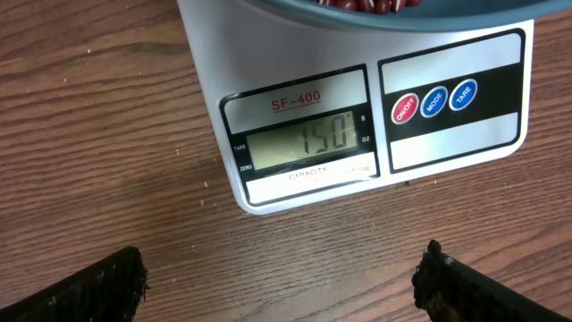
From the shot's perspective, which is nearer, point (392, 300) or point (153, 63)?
point (153, 63)

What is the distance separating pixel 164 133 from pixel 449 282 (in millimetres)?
141

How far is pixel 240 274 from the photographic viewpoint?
17.1 cm

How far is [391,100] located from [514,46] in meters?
0.061

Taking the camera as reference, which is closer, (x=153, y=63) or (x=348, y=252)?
(x=153, y=63)

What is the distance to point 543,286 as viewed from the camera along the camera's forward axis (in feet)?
0.598

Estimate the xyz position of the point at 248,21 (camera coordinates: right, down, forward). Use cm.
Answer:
(-1.6, -6.0, 12.3)

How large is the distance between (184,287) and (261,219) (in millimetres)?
63

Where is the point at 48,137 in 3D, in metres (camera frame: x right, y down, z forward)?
(-0.125, -0.013, 0.151)

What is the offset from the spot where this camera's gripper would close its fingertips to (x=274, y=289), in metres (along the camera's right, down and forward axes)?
(-0.006, 0.043, 0.079)

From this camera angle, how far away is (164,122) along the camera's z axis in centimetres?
15.2

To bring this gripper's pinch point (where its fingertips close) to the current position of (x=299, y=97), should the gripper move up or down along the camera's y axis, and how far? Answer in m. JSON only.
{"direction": "up", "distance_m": 0.064}

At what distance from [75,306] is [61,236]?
0.404 ft

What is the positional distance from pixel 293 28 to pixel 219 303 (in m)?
0.158

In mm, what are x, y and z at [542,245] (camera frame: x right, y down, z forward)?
(157, 51, 177)

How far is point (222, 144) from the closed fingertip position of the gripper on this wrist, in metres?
0.066

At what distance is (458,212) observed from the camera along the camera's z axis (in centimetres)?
17.0

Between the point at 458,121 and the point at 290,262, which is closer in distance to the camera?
the point at 458,121

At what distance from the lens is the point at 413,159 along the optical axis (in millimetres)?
147

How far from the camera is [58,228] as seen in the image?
16.1 cm

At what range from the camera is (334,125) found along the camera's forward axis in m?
0.138

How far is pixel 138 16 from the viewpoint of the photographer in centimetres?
14.2

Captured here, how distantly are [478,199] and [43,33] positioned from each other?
0.817 ft

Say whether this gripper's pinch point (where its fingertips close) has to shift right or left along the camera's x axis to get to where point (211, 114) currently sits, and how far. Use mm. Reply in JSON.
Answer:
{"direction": "left", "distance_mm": 33}

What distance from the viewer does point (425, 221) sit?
0.170 meters
